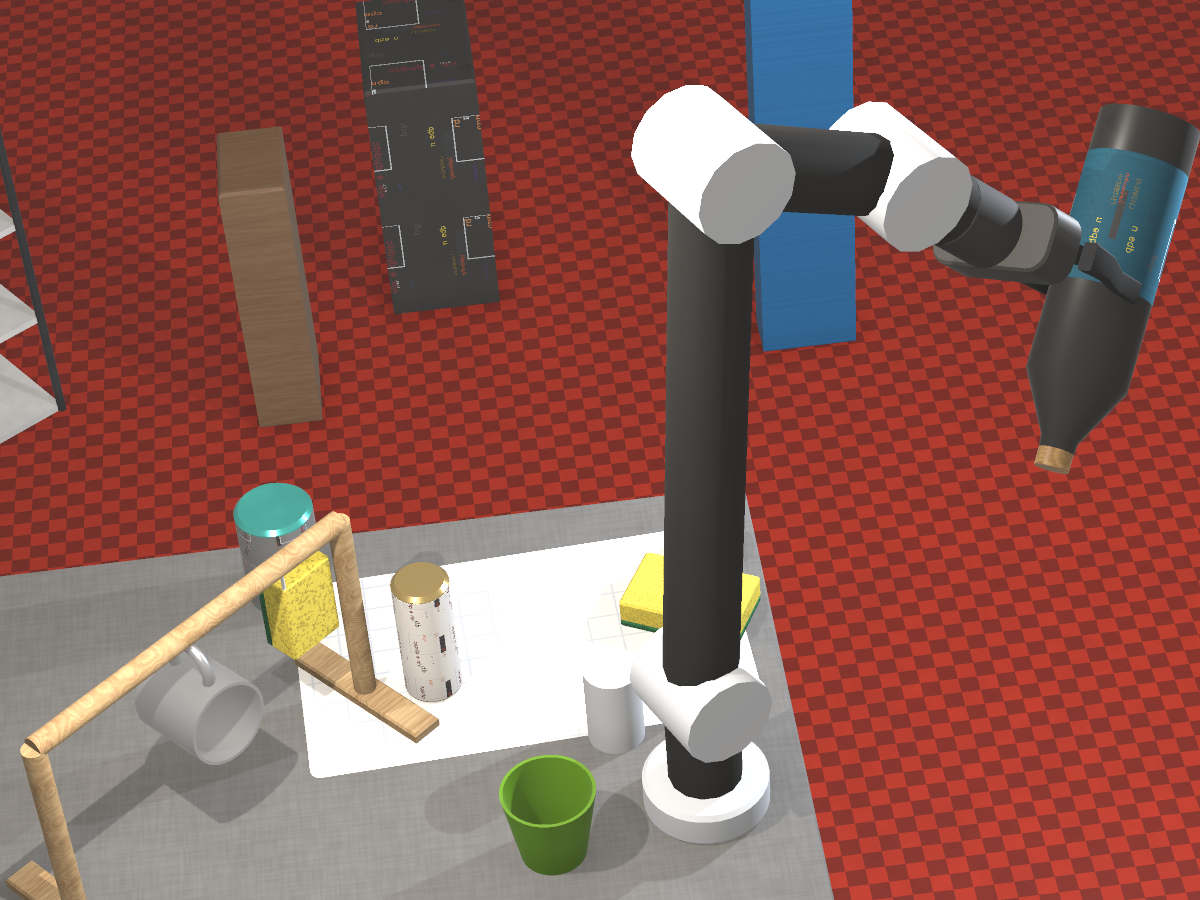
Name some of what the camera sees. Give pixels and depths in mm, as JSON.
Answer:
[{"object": "mug", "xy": [201, 707], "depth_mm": 2603}, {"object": "bottle", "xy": [1081, 306], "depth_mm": 2580}]

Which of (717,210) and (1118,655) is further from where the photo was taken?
(1118,655)

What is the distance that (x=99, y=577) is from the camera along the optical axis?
9.782ft

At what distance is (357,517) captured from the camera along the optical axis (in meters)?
4.202

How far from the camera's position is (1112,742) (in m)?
3.805

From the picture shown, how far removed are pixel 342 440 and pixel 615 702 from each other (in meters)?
1.662

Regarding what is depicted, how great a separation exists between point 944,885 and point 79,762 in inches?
49.06

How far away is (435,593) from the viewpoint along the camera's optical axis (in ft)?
8.997

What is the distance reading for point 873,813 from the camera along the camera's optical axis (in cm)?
374.3

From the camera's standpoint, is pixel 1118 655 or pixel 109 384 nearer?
pixel 1118 655

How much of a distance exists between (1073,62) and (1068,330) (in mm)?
2398

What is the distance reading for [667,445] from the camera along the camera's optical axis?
96.32 inches

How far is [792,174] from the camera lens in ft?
7.449

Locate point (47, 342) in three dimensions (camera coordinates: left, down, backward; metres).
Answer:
(0.774, -0.151, -4.326)

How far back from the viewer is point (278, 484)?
289.9cm

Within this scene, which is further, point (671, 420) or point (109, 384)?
point (109, 384)

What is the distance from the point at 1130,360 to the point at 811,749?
1.329 m

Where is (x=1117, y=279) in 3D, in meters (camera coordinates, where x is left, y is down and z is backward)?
(-0.426, -0.140, -2.541)
